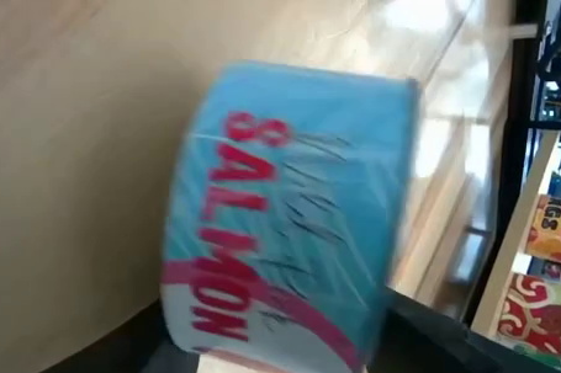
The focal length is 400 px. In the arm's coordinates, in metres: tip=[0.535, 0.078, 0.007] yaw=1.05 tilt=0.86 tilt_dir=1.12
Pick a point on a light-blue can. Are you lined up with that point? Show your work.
Light-blue can: pixel (284, 222)
Going straight down, the gripper lands at: (248, 278)
Offset right in the image ~ -0.033 m, ignoring height (the point only appears right of the landing spot because of the viewpoint)
Offset up in the image ~ 0.032 m
Image right, in the arm's axes = (cos(yaw), sin(yaw)) = (cos(1.05), sin(1.05)) = (0.498, 0.867)
Image up, in the arm's axes = (-sin(yaw), cos(yaw)) = (-0.867, 0.498)
Move = offset right * image right + offset up * image up = -0.033 * (0.498, 0.867) + 0.032 * (-0.867, 0.498) = (-0.044, -0.013) m
Target = tip + move = (0.535, 0.078) + (-0.044, -0.013) = (0.491, 0.065) m
Distance to move = sqrt((-0.044)**2 + (-0.013)**2) = 0.046 m
Lined up (within 0.02 m)? 0.046 >= 0.02, so no
